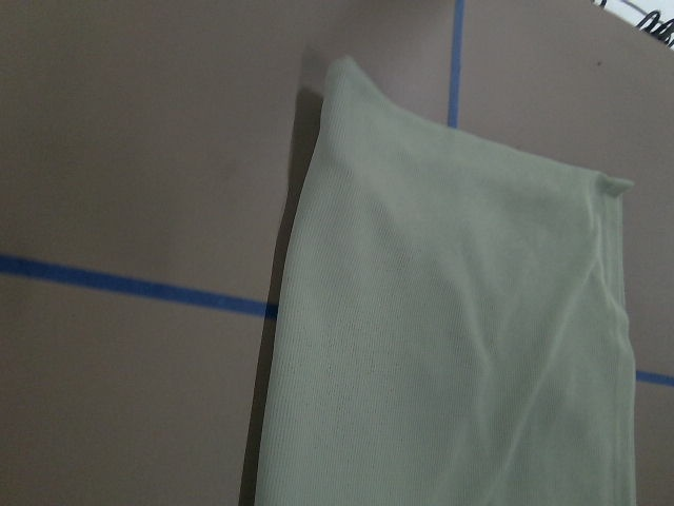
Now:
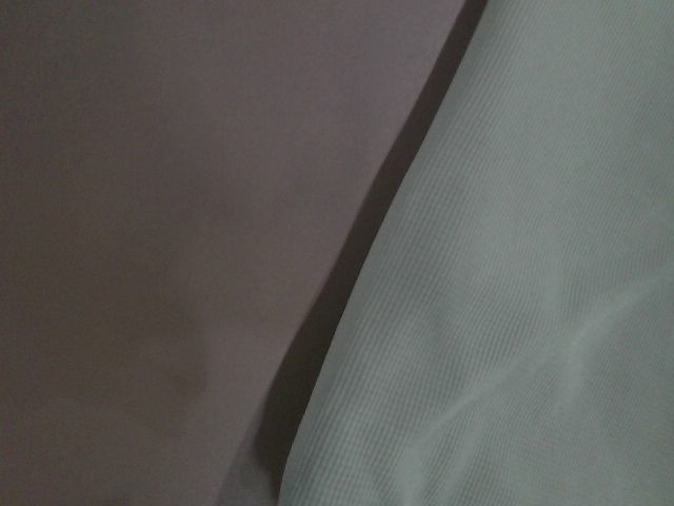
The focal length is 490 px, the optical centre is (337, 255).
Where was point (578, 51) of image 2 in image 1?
[329, 474]
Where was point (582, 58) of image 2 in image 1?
[333, 477]
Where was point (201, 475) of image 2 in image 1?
out of view
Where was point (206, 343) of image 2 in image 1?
out of view
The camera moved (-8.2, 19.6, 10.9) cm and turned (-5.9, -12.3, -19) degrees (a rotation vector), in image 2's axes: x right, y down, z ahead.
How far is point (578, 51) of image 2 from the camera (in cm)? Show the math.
In image 1: (329, 474)
Lens distortion: small
Corrected for the turn = (329, 474) rotated by (5.9, 12.3, 19) degrees = (371, 421)
Parallax in y = 421 - 51 = 370 px
Pixels from centre = 421 - 255 = 166 px
Depth = (focal length * move down - pixels from centre * move ahead) / parallax = (490 * 19.6 - 166 * 10.9) / 370 = (9604 - 1809.4) / 370 = 7794.6 / 370 = 21.1 cm
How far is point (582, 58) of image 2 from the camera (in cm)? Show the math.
In image 1: (333, 477)
Lens distortion: small
Corrected for the turn = (333, 477) rotated by (5.9, 12.3, 19) degrees = (373, 425)
Parallax in y = 425 - 58 = 367 px
Pixels from centre = 425 - 255 = 170 px
Depth = (focal length * move down - pixels from centre * move ahead) / parallax = (490 * 19.6 - 170 * 10.9) / 367 = (9604 - 1853) / 367 = 7751 / 367 = 21.1 cm
